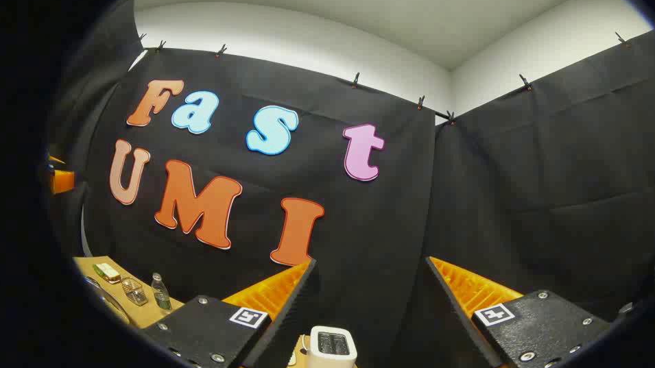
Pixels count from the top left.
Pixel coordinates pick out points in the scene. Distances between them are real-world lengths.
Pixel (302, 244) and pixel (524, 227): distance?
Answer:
825 mm
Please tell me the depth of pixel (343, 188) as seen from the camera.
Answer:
947 mm
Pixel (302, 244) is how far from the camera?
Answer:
864 mm
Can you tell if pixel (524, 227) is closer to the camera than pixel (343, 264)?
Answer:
yep
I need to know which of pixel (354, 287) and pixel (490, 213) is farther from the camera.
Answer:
pixel (354, 287)
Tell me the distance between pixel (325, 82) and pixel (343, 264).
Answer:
979 mm
